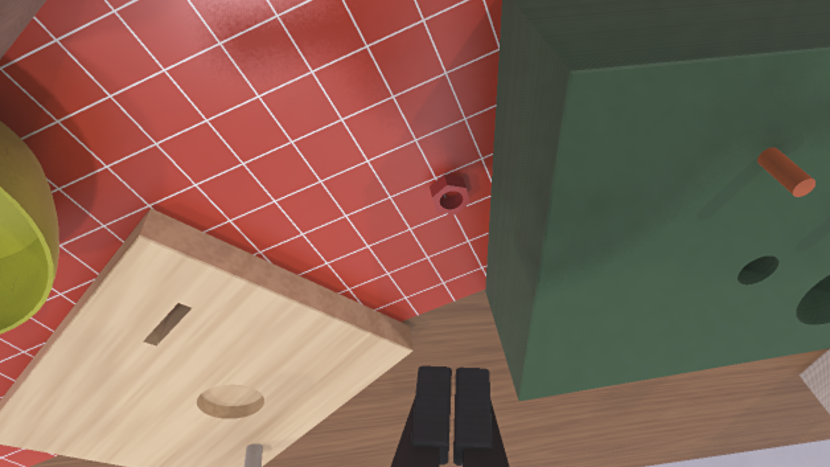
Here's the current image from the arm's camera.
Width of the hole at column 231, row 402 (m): 0.029
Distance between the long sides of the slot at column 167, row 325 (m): 0.005
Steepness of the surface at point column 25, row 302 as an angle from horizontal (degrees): 77
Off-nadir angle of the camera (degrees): 43
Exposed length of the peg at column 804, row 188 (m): 0.013
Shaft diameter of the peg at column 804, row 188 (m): 0.005
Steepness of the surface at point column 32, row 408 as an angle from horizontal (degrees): 0
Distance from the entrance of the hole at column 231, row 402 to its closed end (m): 0.006
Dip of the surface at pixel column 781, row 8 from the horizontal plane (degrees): 90
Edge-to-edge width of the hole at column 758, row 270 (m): 0.013
